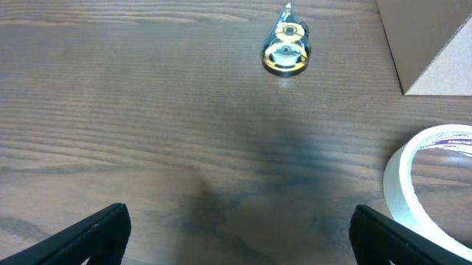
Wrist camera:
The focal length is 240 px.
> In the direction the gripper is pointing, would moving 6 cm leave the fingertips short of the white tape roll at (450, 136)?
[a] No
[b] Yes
b
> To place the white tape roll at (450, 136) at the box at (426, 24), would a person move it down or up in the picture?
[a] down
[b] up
b
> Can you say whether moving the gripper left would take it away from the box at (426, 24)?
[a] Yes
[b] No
a
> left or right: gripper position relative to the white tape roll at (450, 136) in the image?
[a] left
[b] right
a
